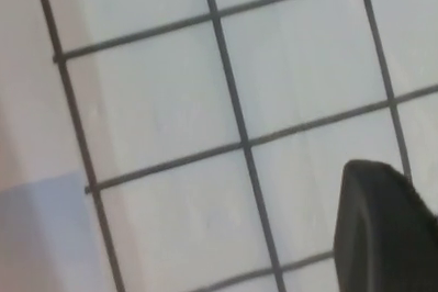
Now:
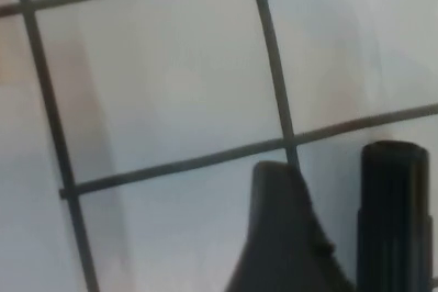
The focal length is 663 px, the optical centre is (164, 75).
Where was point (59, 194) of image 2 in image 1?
[52, 60]
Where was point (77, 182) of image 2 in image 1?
[64, 51]
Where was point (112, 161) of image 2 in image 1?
[89, 34]
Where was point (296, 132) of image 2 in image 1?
[219, 8]
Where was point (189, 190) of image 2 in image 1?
[145, 52]
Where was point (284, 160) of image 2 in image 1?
[212, 29]
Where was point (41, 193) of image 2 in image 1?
[38, 53]
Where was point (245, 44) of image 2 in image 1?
out of view
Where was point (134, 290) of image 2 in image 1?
[110, 126]
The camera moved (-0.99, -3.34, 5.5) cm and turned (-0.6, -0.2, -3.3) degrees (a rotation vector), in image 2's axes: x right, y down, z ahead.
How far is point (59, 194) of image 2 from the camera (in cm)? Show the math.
Same point in image 1: (52, 60)
Lens distortion: small
With the camera's turn undone = (52, 60) rotated by (0.6, 0.2, 3.3) degrees = (56, 47)
Shift in y = 47 - 194 = -147 px
Pixels from centre = 47 - 75 = -28 px
Depth = (focal length · move down - pixels from centre · move ahead) / shift = (663 · (-3.34) - (-28) · 5.5) / (-147) = (-2214.42 - (-154)) / (-147) = -2060.42 / (-147) = 14.0 cm
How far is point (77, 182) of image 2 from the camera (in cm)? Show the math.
Same point in image 1: (64, 51)
Lens distortion: small
With the camera's turn undone = (64, 51) rotated by (0.6, 0.2, 3.3) degrees = (68, 38)
Shift in y = 38 - 182 = -144 px
Pixels from centre = 38 - 75 = -37 px
Depth = (focal length · move down - pixels from centre · move ahead) / shift = (663 · (-3.34) - (-37) · 5.5) / (-144) = (-2214.42 - (-203.5)) / (-144) = -2010.92 / (-144) = 14.0 cm
